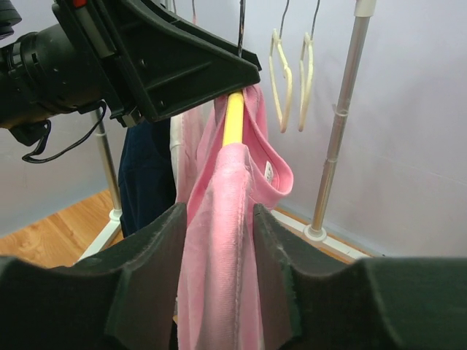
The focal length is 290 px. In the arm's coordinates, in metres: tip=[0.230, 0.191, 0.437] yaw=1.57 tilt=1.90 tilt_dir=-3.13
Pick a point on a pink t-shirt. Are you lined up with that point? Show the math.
Pink t-shirt: pixel (219, 240)
Going straight down, the gripper lands at: (219, 210)
Gap right in the picture ≈ 0.001 m
Gap up in the picture ≈ -0.025 m
Picture right, in the arm's axes = (cos(yaw), sin(yaw)) = (cos(1.57), sin(1.57)) = (0.001, 1.000)
Picture up, in the arm's axes = (-sin(yaw), cos(yaw)) = (-1.000, 0.001)
Move = gap right · picture right + gap up · picture up = 0.001 · (0.001, 1.000) + (-0.025) · (-1.000, 0.001) = (0.025, 0.001) m
New position = tip + move = (0.230, 0.191) + (0.025, 0.001) = (0.255, 0.192) m
Length of the move = √(0.025² + 0.001²) = 0.025 m
Lined up (within 0.02 m)? 0.025 ≥ 0.02, so no
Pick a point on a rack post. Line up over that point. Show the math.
Rack post: pixel (339, 117)
Going straight down, the gripper lands at: (219, 210)
Gap right in the picture ≈ 0.201 m
Gap up in the picture ≈ 0.359 m
Picture right, in the arm's axes = (cos(yaw), sin(yaw)) = (cos(1.57), sin(1.57)) = (0.001, 1.000)
Picture up, in the arm's axes = (-sin(yaw), cos(yaw)) = (-1.000, 0.001)
Move = gap right · picture right + gap up · picture up = 0.201 · (0.001, 1.000) + 0.359 · (-1.000, 0.001) = (-0.359, 0.201) m
New position = tip + move = (0.230, 0.191) + (-0.359, 0.201) = (-0.129, 0.392) m
Length of the move = √((-0.359)² + 0.201²) = 0.411 m
Lined up already (within 0.02 m)? 0.411 ≥ 0.02, so no
